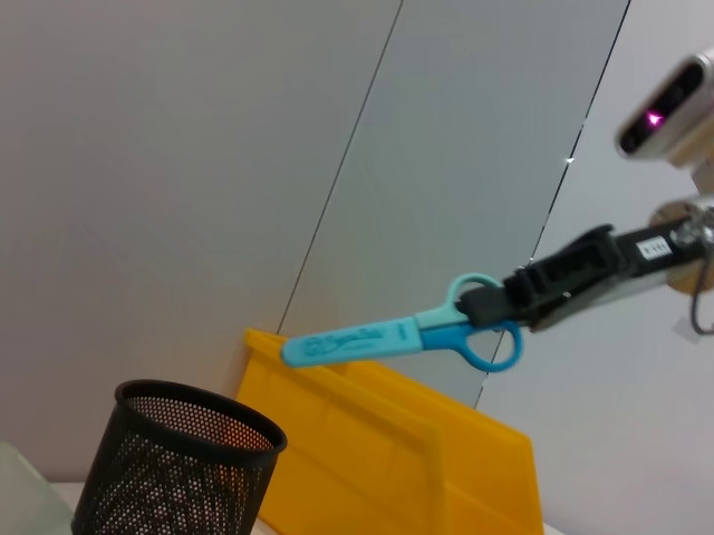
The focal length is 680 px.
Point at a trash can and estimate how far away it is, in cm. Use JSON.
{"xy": [186, 457], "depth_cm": 28.1}
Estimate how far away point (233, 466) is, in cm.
28.7
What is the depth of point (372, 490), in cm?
42.9
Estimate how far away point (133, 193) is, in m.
0.417
